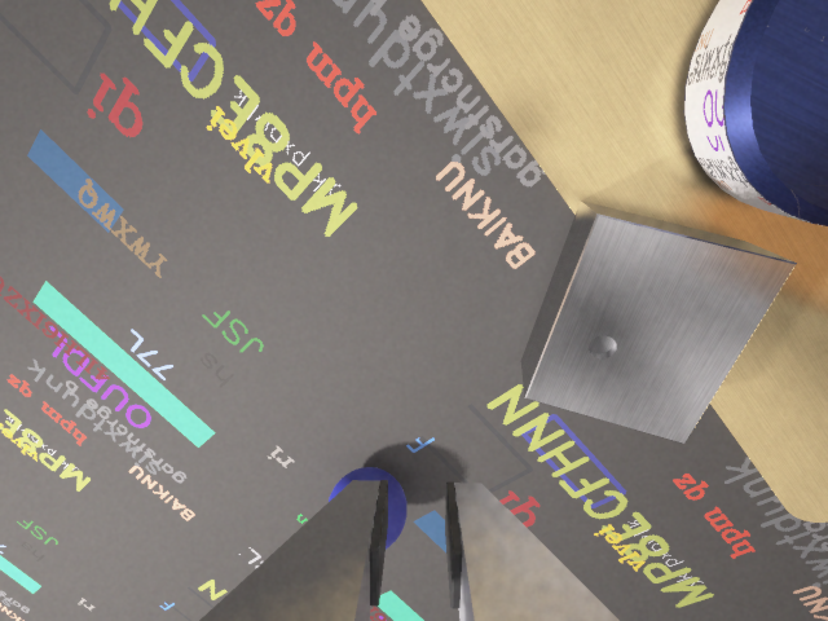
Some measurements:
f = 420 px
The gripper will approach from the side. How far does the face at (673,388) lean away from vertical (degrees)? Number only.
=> 90
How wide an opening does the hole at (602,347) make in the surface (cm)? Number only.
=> 0.9
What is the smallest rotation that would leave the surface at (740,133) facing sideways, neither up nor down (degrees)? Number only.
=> 45
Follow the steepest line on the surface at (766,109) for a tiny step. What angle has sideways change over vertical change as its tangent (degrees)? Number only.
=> 90
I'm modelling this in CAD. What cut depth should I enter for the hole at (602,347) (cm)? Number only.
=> 0.4
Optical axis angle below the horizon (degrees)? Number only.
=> 65
